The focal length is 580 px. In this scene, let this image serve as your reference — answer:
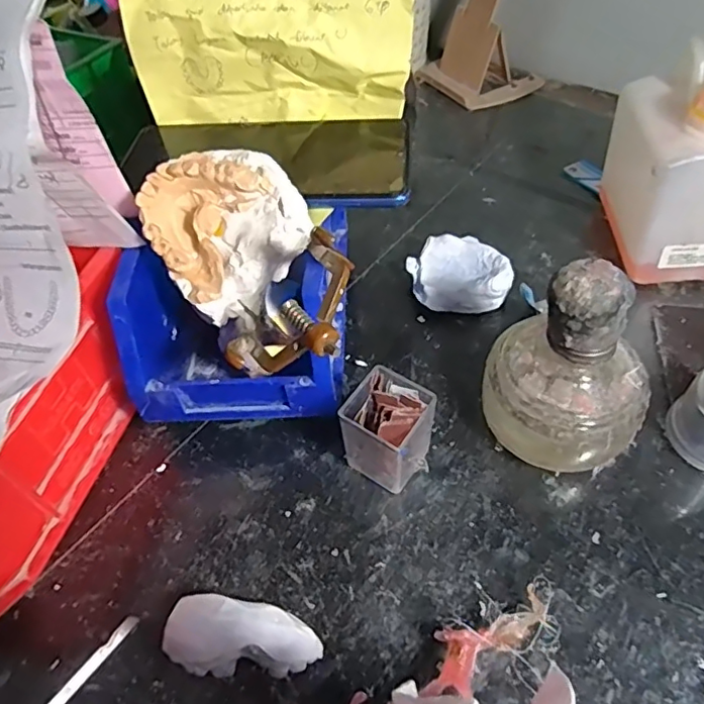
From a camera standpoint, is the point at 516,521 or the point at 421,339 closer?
the point at 516,521

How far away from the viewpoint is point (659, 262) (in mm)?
343

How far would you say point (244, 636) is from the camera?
0.232 meters

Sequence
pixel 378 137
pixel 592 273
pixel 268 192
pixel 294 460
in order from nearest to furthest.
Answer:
1. pixel 592 273
2. pixel 268 192
3. pixel 294 460
4. pixel 378 137

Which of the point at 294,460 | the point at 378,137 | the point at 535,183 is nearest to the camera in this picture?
the point at 294,460

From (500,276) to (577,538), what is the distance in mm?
154

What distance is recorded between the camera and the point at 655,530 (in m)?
0.268

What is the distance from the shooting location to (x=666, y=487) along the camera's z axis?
0.920ft

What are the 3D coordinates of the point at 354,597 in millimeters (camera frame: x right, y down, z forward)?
(1, 109, 260)

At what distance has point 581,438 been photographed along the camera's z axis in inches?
10.19

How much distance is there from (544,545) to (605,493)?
0.042 m

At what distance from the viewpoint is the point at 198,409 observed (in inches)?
11.70

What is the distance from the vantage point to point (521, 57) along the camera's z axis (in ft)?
1.754

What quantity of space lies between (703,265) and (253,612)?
31.5 cm

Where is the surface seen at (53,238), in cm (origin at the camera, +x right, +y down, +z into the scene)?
(-11.9, -4.5, 22.9)

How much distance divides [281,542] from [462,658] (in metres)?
0.096

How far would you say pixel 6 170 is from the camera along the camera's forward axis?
0.214m

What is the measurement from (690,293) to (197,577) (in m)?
0.325

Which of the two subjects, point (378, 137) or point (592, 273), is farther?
point (378, 137)

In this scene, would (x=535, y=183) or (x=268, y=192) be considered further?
(x=535, y=183)

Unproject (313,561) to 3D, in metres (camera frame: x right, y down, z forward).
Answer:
(-0.018, 0.097, 0.271)

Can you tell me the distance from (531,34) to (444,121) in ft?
0.411

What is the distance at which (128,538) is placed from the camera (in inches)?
11.26
